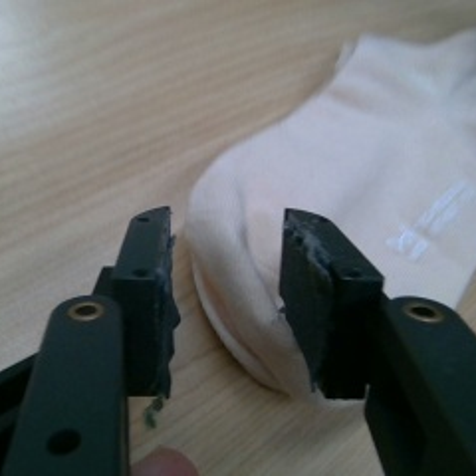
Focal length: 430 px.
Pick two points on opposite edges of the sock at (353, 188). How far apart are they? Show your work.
True size: about 8.7 cm
Edges: (290, 116), (455, 304)
Size in the image = sqrt((455 - 290)^2 + (304 - 116)^2) = 250 px
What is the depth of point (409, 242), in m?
0.143
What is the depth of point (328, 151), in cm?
16.0
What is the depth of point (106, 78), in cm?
16.4
